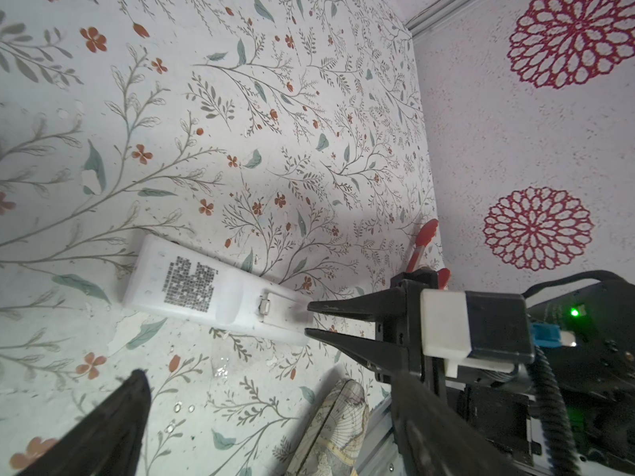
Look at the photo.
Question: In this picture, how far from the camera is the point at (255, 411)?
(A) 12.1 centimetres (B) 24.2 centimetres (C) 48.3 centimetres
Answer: B

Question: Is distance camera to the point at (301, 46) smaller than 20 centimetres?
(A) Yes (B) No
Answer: B

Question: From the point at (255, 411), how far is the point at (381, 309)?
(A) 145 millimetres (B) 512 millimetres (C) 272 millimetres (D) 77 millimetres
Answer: A

